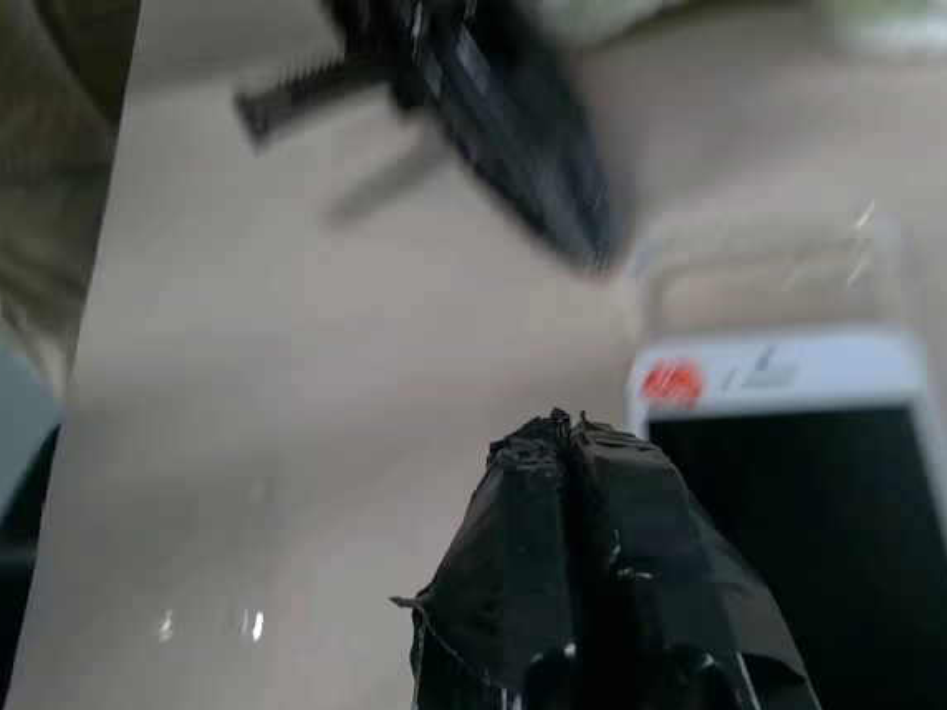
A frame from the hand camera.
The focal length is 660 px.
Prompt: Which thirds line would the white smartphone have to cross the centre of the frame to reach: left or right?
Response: Left.

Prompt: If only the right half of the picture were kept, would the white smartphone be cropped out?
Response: No.

